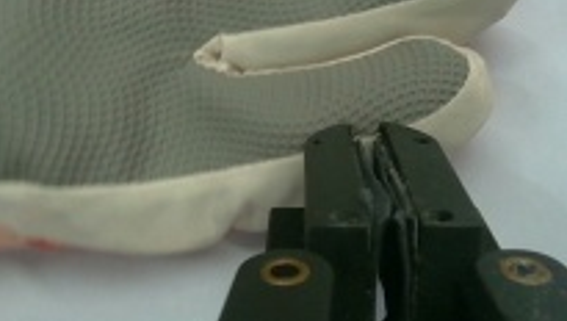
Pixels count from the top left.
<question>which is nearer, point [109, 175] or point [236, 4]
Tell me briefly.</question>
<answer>Closer: point [109, 175]</answer>
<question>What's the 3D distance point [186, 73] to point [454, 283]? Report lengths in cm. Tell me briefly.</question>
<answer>Around 6.6 centimetres, point to point.</answer>
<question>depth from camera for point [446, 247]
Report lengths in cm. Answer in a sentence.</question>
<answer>It's roughly 7.4 centimetres from the lens.</answer>
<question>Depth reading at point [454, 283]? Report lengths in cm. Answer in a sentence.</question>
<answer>It's about 7.5 centimetres away.</answer>
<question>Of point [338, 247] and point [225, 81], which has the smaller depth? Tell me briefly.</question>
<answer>Point [338, 247], by the look of it.</answer>
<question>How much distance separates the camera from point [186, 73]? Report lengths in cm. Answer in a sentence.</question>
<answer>It's 11.7 centimetres away.</answer>
